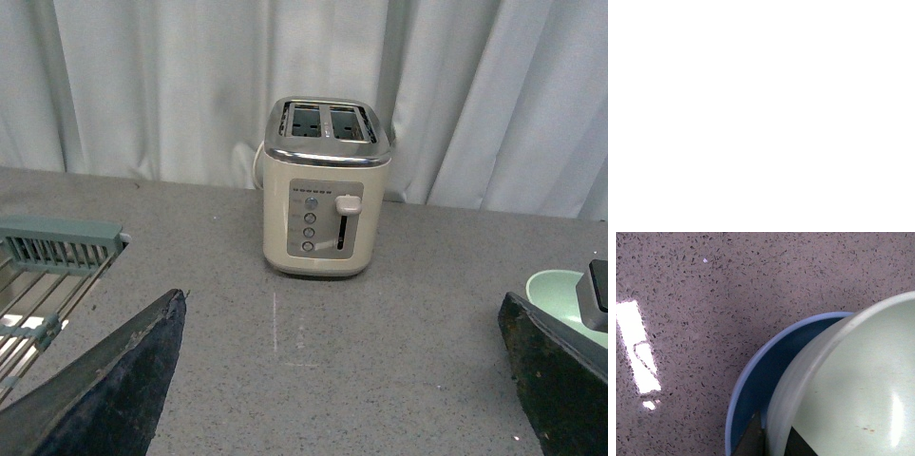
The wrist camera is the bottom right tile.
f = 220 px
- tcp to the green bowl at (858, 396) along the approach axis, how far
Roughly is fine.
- 3 cm
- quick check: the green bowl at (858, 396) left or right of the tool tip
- Right
